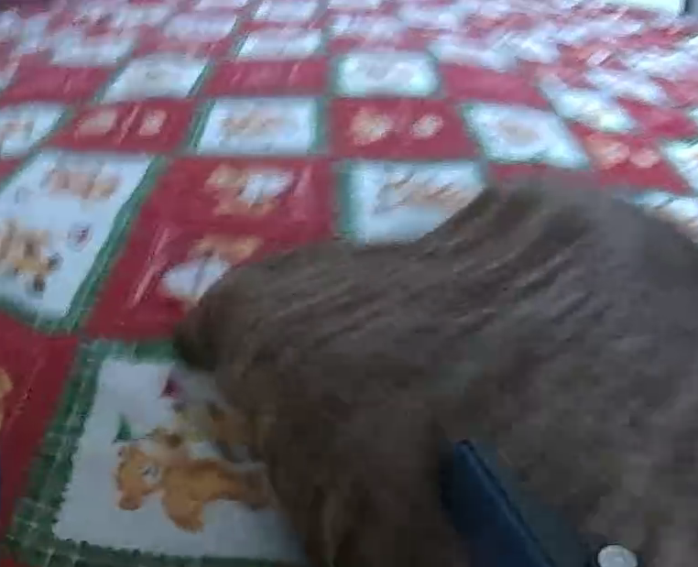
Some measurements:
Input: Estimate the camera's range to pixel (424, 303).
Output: 18.2 cm
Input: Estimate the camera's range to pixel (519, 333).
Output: 17.0 cm
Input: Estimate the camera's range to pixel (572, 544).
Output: 8.5 cm
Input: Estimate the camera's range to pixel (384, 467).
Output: 13.3 cm
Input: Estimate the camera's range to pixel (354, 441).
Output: 14.0 cm
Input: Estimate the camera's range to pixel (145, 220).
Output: 25.6 cm
